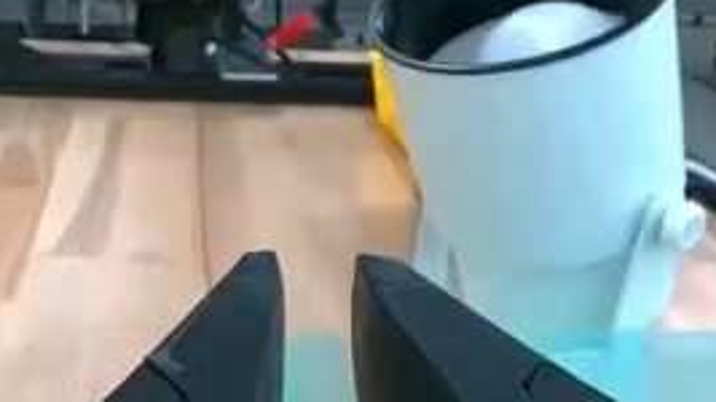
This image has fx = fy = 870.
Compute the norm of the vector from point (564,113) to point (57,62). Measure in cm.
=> 54.5
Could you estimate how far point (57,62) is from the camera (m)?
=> 0.727
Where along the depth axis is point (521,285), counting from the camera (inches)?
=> 14.1
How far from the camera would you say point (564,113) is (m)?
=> 0.302
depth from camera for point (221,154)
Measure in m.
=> 0.642
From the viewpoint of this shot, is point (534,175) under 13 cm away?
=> no
